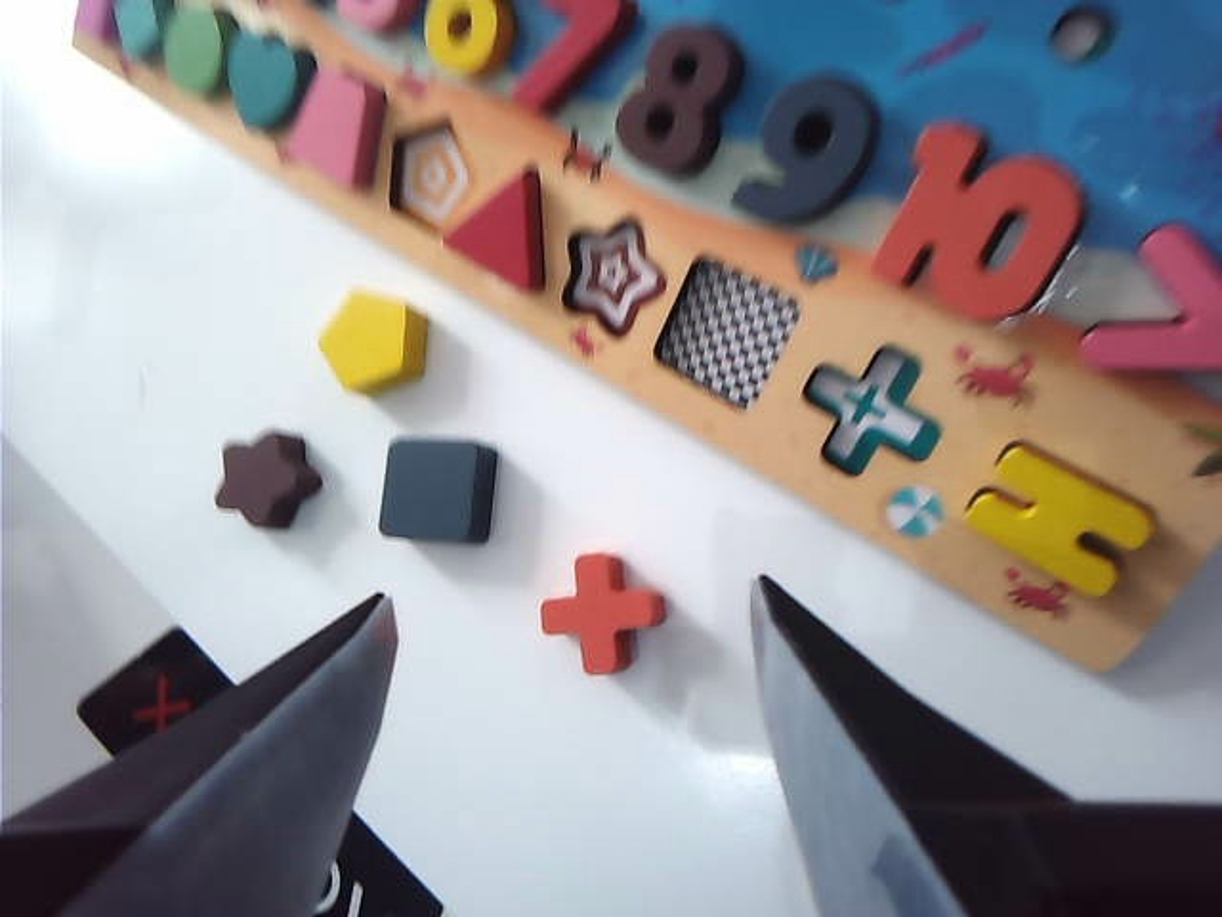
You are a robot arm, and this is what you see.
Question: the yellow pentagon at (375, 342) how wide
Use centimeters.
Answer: roughly 3.5 cm

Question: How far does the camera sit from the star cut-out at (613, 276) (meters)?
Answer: 0.252 m from the camera.

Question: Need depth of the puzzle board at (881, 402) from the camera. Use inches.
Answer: Maybe 8.6 in.

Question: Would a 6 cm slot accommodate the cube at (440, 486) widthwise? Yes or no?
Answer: Yes.

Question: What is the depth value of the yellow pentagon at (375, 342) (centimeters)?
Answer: Roughly 27.9 cm from the viewpoint.

